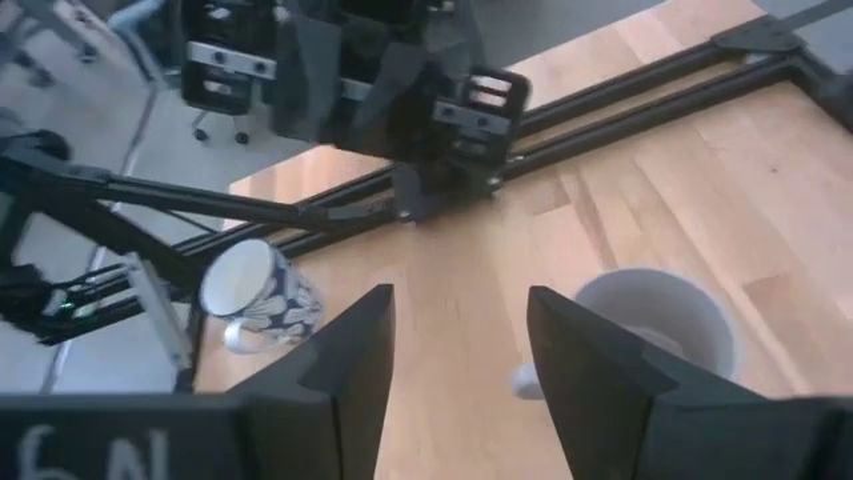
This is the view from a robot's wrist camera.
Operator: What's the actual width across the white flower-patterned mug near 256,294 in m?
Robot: The true width of the white flower-patterned mug near 256,294 is 0.083 m.
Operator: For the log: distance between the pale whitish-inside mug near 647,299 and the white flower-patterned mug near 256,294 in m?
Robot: The 3D distance between the pale whitish-inside mug near 647,299 and the white flower-patterned mug near 256,294 comes to 0.329 m.
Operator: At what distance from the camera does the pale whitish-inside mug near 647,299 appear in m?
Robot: The distance from the camera to the pale whitish-inside mug near 647,299 is 0.328 m.
